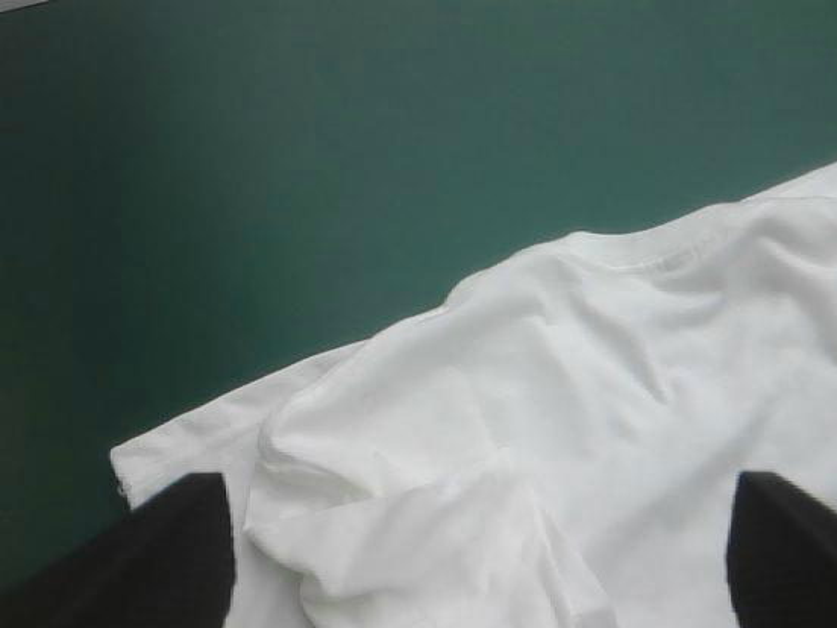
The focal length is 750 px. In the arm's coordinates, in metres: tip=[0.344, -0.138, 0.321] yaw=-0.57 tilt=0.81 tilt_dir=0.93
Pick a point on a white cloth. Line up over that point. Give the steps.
White cloth: at (543, 433)
Spot straight below the gripper: (451, 625)
Gap right in the picture ≈ 0.048 m
Gap up in the picture ≈ 0.088 m
Picture right, in the arm's axes = (cos(yaw), sin(yaw)) = (cos(-0.57), sin(-0.57)) = (0.842, -0.540)
Picture up, in the arm's axes = (-sin(yaw), cos(yaw)) = (0.540, 0.842)
Move = gap right × picture right + gap up × picture up = 0.048 × (0.842, -0.540) + 0.088 × (0.540, 0.842) = (0.088, 0.048) m
Goal = tip + move = (0.344, -0.138) + (0.088, 0.048) = (0.432, -0.090) m
Distance to move = √(0.088² + 0.048²) = 0.100 m
Lined up to begin with (within 0.02 m)? 0.100 ≥ 0.02, so no
